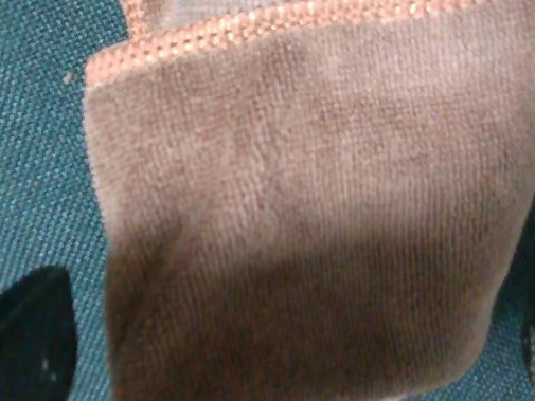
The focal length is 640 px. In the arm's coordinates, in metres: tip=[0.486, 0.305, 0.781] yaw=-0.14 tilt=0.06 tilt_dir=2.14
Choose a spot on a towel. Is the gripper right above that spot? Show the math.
Towel: at (327, 189)
Spot straight below the gripper: (298, 306)
Error right in the image ≈ 0.006 m
Error up in the image ≈ 0.023 m
Image right, in the arm's axes = (cos(yaw), sin(yaw)) = (cos(-0.14), sin(-0.14)) = (0.990, -0.140)
Image up, in the arm's axes = (-sin(yaw), cos(yaw)) = (0.140, 0.990)
Move = error right * image right + error up * image up = 0.006 * (0.990, -0.140) + 0.023 * (0.140, 0.990) = (0.009, 0.022) m
New position = tip + move = (0.486, 0.305) + (0.009, 0.022) = (0.495, 0.327) m
Length of the move = sqrt(0.009^2 + 0.022^2) = 0.024 m
Lined up (within 0.02 m)? 0.024 >= 0.02, so no
